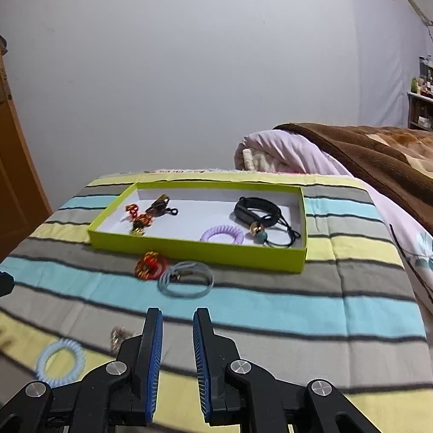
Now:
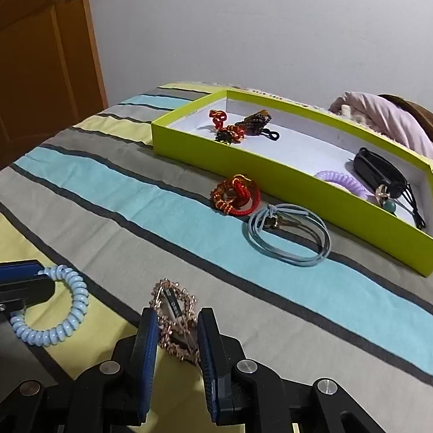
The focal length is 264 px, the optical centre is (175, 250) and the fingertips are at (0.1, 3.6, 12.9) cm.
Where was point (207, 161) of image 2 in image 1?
[128, 248]
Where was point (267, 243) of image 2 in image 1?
[174, 290]
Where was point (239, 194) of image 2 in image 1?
[151, 266]
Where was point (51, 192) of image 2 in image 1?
[31, 292]
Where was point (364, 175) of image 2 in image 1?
[243, 218]
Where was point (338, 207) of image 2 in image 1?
[217, 253]
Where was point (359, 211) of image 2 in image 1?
[231, 252]
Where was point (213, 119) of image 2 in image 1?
[129, 211]
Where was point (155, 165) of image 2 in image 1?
[96, 259]
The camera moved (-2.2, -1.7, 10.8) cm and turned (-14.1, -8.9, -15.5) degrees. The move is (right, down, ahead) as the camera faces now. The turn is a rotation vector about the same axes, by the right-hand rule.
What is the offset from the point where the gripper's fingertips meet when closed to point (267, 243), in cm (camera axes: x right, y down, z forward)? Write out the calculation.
In image 1: (174, 290)
Lens distortion: too large to triangulate
Depth: about 15.5 cm
Right of the camera: about 5.7 cm
Down from the camera: about -0.4 cm
Offset = (right, down, depth) - fingertips = (5.7, -0.4, 15.5) - (0.1, 3.6, 12.9) = (5.6, -4.0, 2.6) cm
If I closed now, would that point be between the fingertips? no
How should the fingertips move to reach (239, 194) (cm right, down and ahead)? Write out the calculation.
In image 1: (151, 266)
Lens distortion: too large to triangulate
Depth: about 18.0 cm
Right of the camera: about 4.5 cm
Down from the camera: about -4.0 cm
Offset = (right, down, depth) - fingertips = (4.5, -4.0, 18.0) - (0.1, 3.6, 12.9) = (4.4, -7.6, 5.1) cm
If I closed now, would that point be between the fingertips? no
